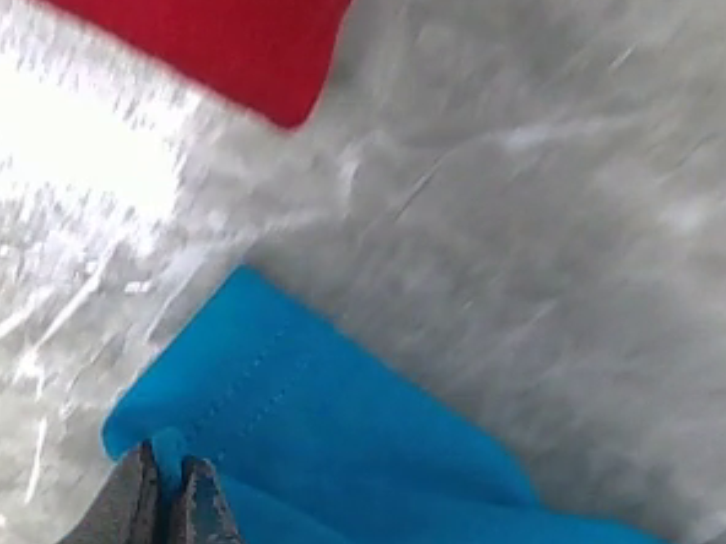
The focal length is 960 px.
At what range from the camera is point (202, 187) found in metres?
0.167

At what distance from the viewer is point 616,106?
0.543ft

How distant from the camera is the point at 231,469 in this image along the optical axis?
0.170m

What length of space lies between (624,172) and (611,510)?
0.068 metres

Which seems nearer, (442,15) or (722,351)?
(442,15)

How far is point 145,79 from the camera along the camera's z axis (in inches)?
6.30

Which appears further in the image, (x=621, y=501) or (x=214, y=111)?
(x=621, y=501)

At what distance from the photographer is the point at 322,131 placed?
0.165m

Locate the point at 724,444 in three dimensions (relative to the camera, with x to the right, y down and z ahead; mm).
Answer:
(67, 33, 190)

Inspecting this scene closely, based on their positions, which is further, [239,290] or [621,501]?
[621,501]

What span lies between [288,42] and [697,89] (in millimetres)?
70

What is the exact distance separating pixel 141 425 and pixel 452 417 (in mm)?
58

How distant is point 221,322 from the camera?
173 mm

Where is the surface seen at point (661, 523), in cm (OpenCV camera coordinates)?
(5.8, 5.0, 19.6)

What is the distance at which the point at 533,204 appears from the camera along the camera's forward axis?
0.171 meters

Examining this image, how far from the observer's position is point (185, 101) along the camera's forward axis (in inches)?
6.36

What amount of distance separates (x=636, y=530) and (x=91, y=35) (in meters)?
0.137

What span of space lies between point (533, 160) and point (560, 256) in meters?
0.018

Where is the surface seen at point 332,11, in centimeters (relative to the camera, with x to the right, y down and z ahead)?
(-0.5, -3.5, 13.6)

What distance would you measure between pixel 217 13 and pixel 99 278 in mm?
60

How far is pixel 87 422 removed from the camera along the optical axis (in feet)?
0.601
